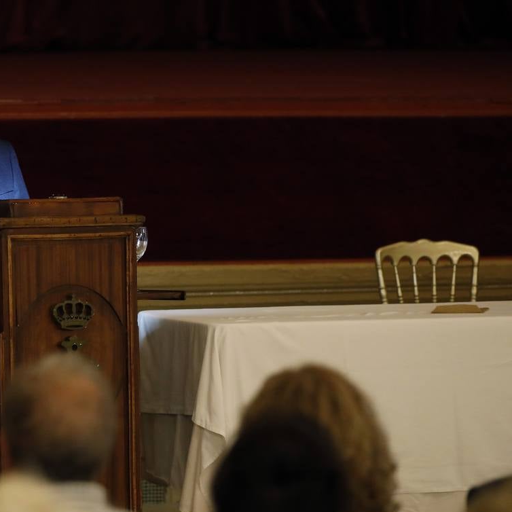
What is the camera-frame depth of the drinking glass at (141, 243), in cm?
1346.7
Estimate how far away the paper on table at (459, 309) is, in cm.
1398.3
